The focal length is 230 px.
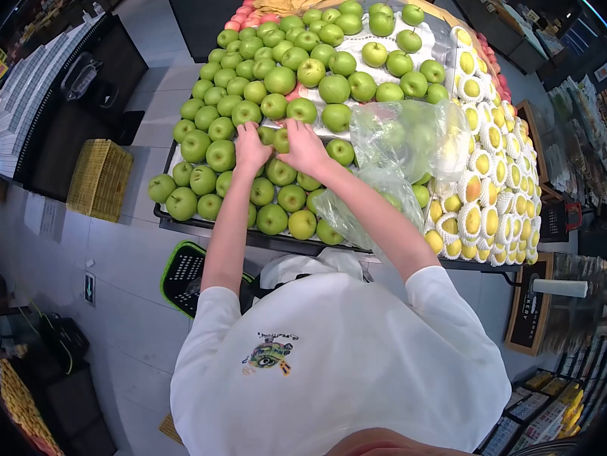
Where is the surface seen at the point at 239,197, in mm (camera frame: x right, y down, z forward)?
(-129, -61, 457)

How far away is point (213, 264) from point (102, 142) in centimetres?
168.5

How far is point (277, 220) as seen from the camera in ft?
1.876

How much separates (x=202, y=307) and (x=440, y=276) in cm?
37.6

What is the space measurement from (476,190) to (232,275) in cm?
66.6

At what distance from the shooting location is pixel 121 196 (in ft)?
4.650

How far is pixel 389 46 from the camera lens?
496 mm

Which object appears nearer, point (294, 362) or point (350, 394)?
point (350, 394)

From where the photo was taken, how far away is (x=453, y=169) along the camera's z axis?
411 millimetres

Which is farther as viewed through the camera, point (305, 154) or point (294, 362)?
point (305, 154)

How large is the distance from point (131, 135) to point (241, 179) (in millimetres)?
1833

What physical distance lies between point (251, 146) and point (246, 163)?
0.145 ft

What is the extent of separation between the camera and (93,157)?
3.760 feet

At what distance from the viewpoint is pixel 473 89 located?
0.448 m

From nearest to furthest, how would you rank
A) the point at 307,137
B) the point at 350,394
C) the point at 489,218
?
the point at 350,394
the point at 307,137
the point at 489,218

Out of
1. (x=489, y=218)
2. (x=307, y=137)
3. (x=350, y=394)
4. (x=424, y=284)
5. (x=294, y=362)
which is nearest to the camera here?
(x=350, y=394)

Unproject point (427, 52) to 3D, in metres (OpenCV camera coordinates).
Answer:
(0.394, -0.545, 0.502)

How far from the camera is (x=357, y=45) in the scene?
20.58 inches

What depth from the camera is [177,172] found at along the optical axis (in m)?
0.557

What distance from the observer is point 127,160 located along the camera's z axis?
1429 mm

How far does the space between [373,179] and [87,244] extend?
2141 mm

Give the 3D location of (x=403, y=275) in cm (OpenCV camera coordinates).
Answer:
(17.4, 8.4, 37.7)

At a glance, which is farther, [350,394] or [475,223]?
[475,223]
